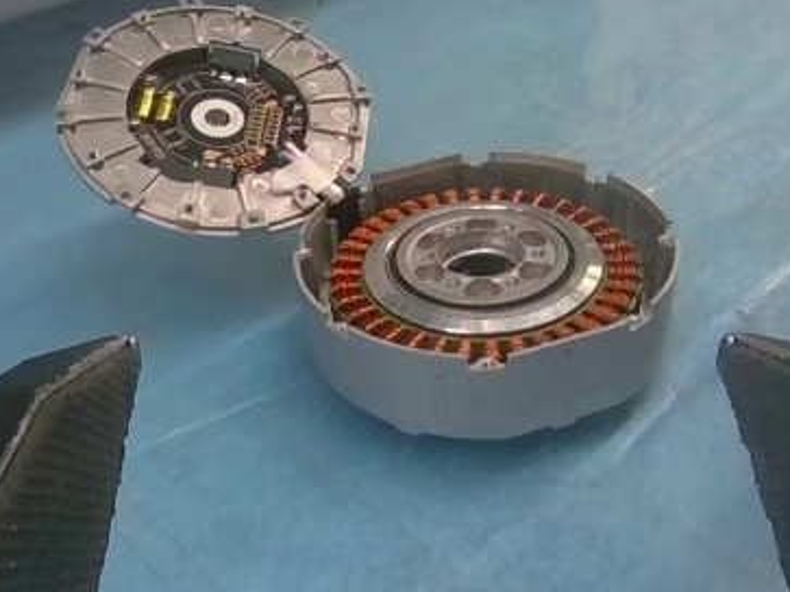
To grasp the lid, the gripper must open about 3.5 inches.
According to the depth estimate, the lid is 9.9 inches from the camera.
